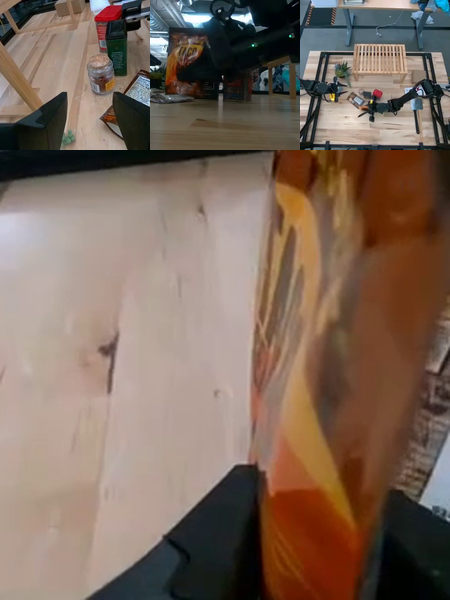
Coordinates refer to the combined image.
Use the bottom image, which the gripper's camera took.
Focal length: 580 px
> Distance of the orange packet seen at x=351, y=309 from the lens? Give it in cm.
5.7 cm
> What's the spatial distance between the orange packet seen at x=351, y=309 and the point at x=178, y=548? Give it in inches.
1.4 in
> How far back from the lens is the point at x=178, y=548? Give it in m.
0.069 m
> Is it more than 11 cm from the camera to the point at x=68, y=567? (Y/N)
Y
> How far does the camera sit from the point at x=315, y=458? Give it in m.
0.062 m
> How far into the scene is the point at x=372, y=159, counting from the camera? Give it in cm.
5.4 cm
